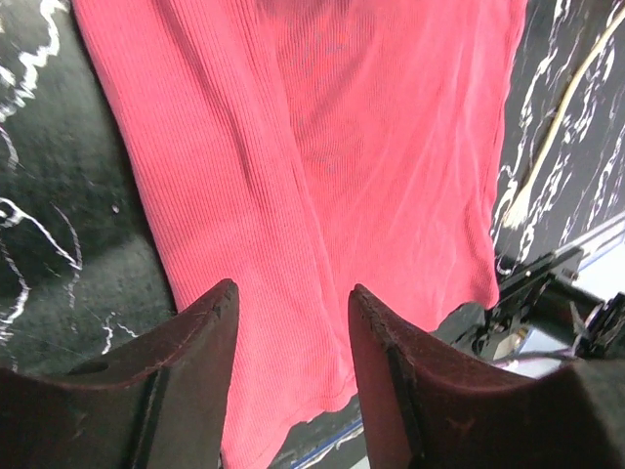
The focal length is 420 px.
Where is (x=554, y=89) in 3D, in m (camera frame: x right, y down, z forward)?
(0.188, -0.113, 0.332)

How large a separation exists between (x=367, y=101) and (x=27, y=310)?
173mm

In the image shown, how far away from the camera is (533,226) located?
0.416 metres

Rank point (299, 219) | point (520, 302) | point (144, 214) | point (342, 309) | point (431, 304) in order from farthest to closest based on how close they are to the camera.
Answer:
point (520, 302) → point (431, 304) → point (342, 309) → point (299, 219) → point (144, 214)

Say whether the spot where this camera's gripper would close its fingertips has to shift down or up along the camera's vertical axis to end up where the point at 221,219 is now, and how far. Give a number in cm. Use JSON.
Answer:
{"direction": "up", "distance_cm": 2.6}

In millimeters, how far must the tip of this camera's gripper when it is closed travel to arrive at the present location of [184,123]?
71

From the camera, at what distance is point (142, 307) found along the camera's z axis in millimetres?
181

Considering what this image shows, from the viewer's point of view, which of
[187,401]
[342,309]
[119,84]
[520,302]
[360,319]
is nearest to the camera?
[187,401]

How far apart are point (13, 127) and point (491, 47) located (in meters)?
0.249

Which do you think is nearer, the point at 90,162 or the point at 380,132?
the point at 90,162

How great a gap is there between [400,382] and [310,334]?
0.558 feet

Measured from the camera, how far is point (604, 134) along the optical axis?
438 millimetres

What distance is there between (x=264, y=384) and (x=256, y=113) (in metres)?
0.149

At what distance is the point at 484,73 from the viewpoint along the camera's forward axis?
26.1cm

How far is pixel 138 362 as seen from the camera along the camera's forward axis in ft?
0.249

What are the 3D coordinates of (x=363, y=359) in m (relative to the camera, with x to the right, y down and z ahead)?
(0.013, 0.032, 0.109)

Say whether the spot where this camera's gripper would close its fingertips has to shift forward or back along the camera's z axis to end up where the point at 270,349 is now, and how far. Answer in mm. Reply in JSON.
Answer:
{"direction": "forward", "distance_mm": 78}

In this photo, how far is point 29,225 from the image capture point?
0.462 ft

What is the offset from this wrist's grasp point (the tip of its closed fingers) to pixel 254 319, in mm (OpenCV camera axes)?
(-22, 23, 63)

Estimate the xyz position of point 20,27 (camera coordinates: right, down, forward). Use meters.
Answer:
(-0.085, -0.060, 0.119)

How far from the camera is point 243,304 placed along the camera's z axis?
8.01 inches

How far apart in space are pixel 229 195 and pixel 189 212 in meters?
0.018

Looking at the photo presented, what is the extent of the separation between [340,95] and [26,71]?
12.4 cm

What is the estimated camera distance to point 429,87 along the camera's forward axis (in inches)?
9.26

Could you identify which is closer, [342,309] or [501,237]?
[342,309]

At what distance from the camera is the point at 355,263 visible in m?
0.259

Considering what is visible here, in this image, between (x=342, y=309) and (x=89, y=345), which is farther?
(x=342, y=309)
